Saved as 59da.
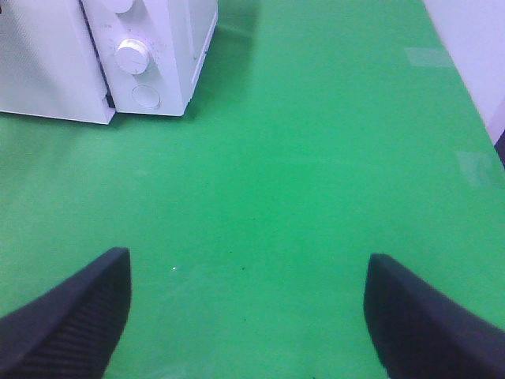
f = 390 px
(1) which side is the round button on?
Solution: Left
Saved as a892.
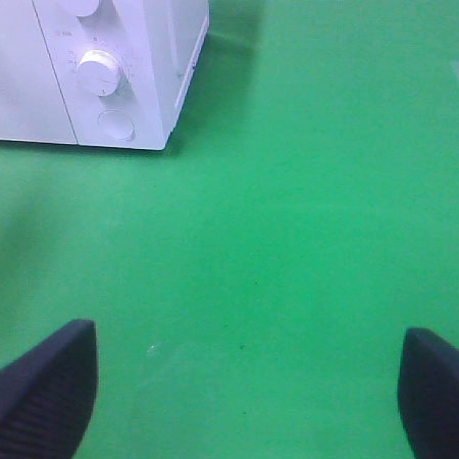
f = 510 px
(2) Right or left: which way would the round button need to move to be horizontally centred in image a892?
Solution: Right
